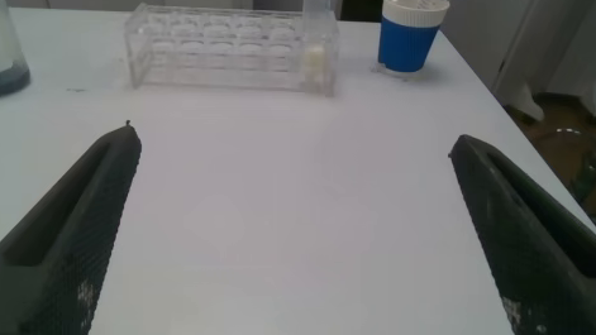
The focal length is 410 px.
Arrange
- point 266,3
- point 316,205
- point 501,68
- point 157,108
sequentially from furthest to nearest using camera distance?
point 501,68 > point 266,3 > point 157,108 > point 316,205

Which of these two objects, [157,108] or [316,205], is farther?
[157,108]

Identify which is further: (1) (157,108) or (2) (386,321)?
(1) (157,108)

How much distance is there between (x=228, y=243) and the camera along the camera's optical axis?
308 millimetres

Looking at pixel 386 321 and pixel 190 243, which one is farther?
pixel 190 243

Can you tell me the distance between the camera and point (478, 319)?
0.921 feet

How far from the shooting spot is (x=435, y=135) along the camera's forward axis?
43.9 cm

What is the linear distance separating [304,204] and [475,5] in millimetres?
1448

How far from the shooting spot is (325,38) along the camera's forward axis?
0.459 metres

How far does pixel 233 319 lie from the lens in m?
0.263

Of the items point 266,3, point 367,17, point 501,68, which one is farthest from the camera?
point 367,17

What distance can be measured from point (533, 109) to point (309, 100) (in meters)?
1.602

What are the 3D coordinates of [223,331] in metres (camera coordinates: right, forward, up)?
(-0.047, 0.256, -0.103)

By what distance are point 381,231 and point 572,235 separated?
0.243m

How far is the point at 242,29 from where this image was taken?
0.465m

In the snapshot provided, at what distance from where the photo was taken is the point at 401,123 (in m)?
0.451

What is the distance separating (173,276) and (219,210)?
6.9 centimetres

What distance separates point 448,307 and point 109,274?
233 millimetres

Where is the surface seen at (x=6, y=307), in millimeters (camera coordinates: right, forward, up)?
(-48, 63, -23)

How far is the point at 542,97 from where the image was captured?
1.934 metres

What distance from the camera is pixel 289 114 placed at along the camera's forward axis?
44.7 centimetres

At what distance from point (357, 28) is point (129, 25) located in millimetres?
357

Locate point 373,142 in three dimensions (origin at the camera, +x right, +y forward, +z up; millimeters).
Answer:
(75, 420, 25)
